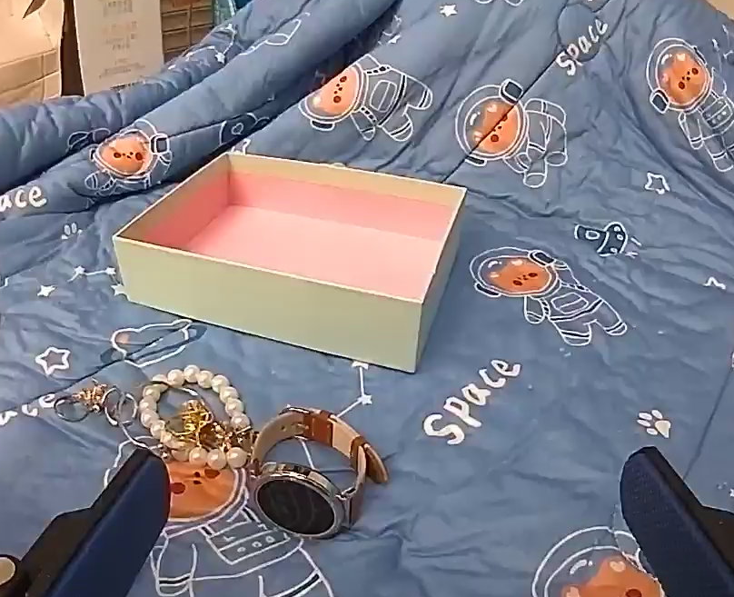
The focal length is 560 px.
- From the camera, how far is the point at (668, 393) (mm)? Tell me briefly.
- The depth of the point at (668, 393) is 292 mm.
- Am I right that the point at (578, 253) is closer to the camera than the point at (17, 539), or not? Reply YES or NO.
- NO
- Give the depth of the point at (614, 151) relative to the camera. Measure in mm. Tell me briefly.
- The depth of the point at (614, 151) is 469 mm.
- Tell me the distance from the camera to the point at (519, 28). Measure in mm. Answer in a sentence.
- The distance from the camera to the point at (519, 28) is 442 mm.
